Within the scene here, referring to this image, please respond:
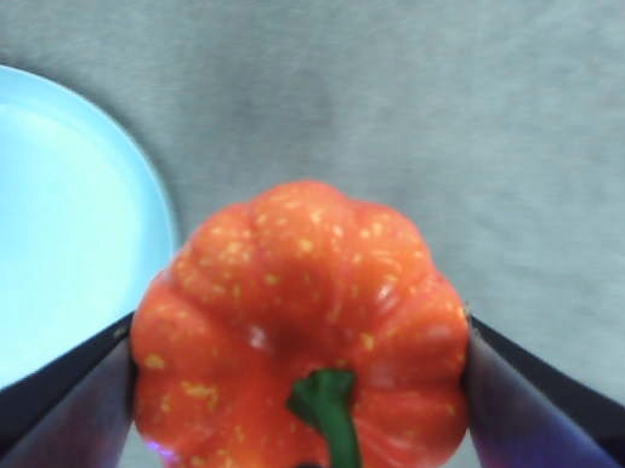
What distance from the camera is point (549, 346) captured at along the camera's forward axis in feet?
1.348

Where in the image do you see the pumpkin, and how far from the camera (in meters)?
(296,295), 0.109 meters

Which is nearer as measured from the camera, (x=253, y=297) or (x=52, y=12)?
(x=253, y=297)

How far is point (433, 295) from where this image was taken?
11.6 centimetres

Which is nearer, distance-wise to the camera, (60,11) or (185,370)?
(185,370)

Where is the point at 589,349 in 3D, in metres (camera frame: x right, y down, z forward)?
(0.209, 0.088, 0.424)

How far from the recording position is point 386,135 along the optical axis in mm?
381

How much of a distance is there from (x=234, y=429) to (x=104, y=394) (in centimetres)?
2.6

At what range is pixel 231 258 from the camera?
0.111 metres

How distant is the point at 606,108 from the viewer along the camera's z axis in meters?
0.464

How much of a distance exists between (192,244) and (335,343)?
0.120 ft

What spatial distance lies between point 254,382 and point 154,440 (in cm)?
2.3

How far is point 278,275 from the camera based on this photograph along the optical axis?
0.109 metres

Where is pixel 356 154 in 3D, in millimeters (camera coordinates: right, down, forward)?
(30, -54, 371)

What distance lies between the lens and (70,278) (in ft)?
0.976

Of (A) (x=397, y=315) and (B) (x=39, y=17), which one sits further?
(B) (x=39, y=17)

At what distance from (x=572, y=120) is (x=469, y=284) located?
0.562 feet

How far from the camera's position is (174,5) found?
1.117ft
